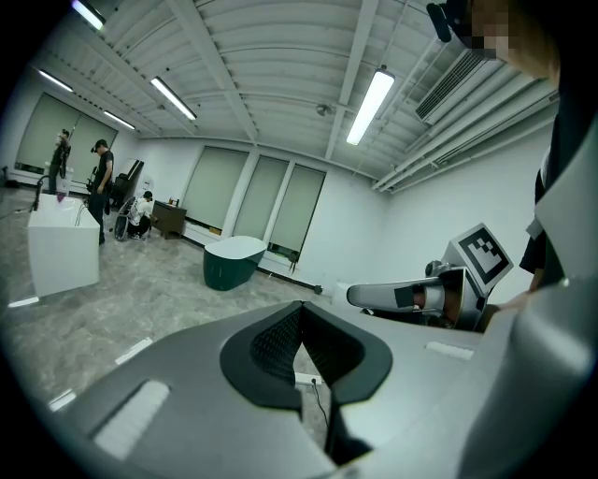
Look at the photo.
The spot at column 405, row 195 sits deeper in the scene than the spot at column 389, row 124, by 0.76 meters.
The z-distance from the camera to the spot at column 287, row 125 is 2.23 meters.
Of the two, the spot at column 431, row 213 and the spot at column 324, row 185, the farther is the spot at column 324, row 185.
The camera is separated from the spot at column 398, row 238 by 2.21 meters.
